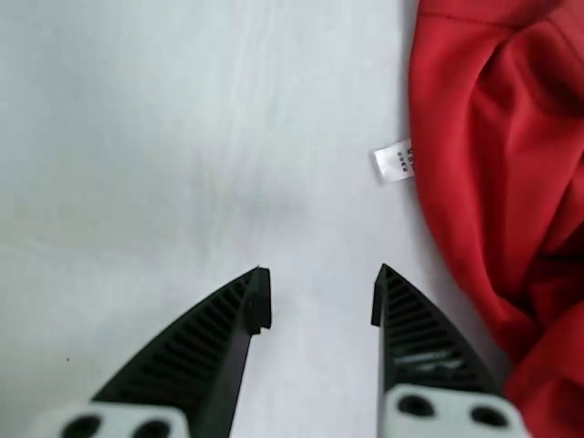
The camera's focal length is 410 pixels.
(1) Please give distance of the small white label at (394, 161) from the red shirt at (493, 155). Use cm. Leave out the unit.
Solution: 4
